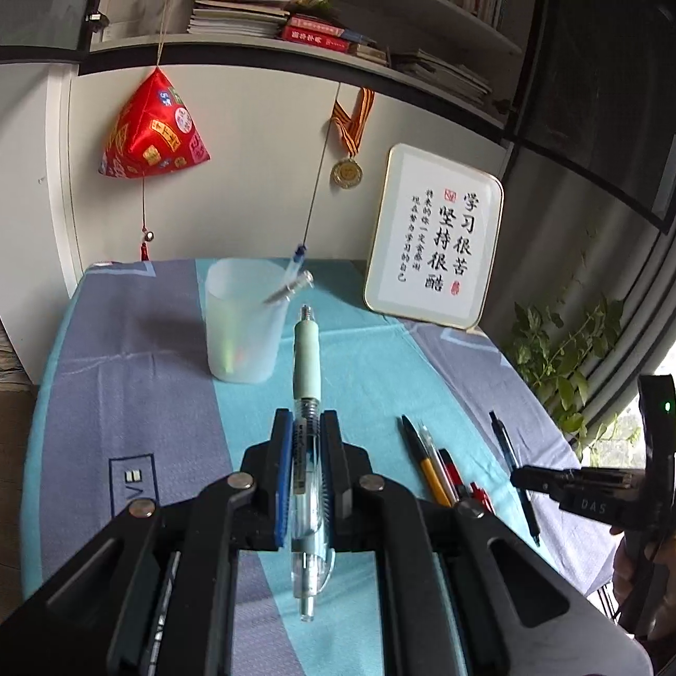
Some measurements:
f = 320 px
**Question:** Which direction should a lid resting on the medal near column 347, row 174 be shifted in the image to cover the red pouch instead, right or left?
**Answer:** Left

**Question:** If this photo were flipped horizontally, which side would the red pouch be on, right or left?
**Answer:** Right

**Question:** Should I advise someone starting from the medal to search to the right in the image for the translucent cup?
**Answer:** No

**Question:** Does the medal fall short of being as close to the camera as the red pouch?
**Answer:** Yes

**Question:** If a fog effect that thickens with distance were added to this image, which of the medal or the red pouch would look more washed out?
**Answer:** The medal

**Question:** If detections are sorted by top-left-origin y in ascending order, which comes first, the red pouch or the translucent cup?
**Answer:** The red pouch

